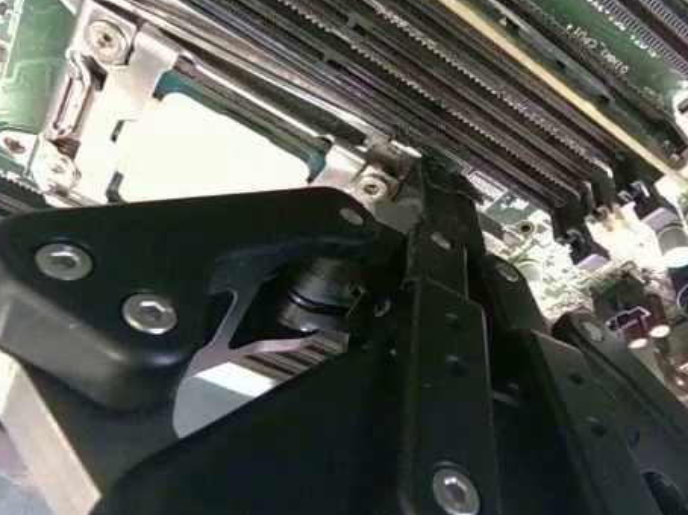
[INFO] the point at (434, 446) distance from lens: 6.7 centimetres
[INFO] the point at (434, 446) to the point at (641, 105) dist: 9.8 centimetres
[INFO] the point at (173, 243) range from camera: 8.4 centimetres
[INFO] the point at (218, 332) camera depth: 9.5 centimetres
[INFO] the point at (556, 500) z-depth: 7.3 centimetres
[INFO] the point at (499, 415) distance to camera: 8.7 centimetres
[INFO] deeper of the point at (552, 508) and the point at (641, 105): the point at (641, 105)
